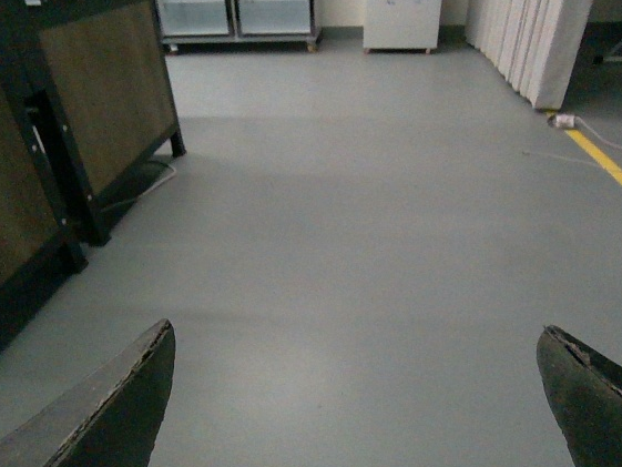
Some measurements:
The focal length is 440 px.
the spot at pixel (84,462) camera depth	68 mm
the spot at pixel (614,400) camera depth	75 mm
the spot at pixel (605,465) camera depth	78 mm
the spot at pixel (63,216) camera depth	1144 mm
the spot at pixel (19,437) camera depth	65 mm
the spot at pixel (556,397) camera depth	91 mm
